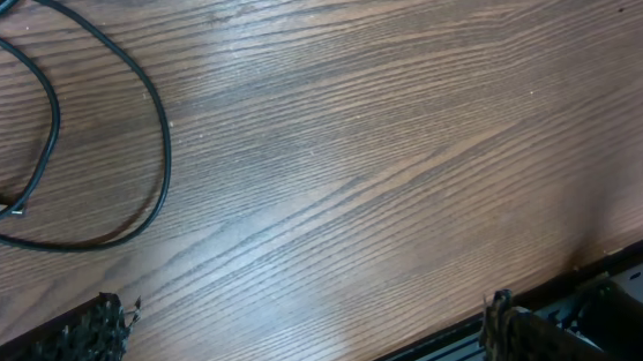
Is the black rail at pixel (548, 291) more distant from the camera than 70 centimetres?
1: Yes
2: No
2
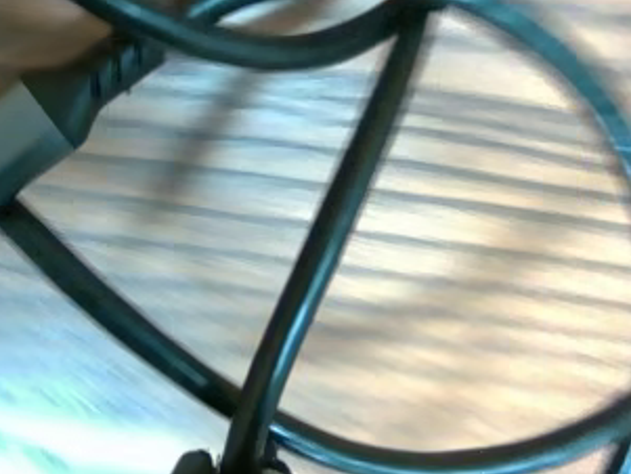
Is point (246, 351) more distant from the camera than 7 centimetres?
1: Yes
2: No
1
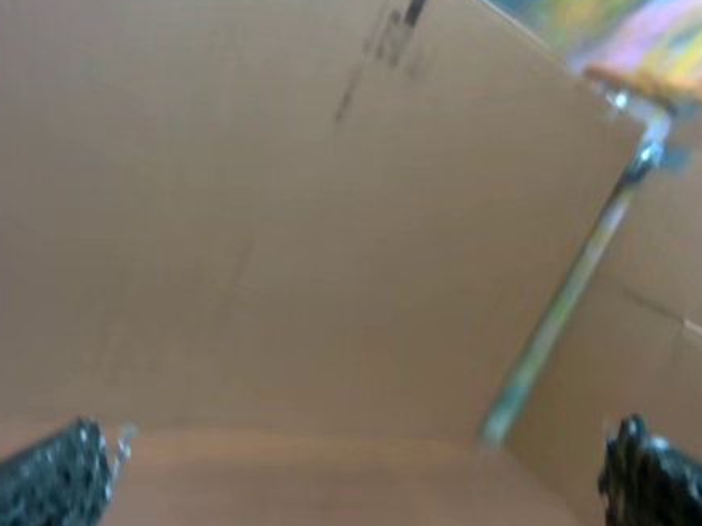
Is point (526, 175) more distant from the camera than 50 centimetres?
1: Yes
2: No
1
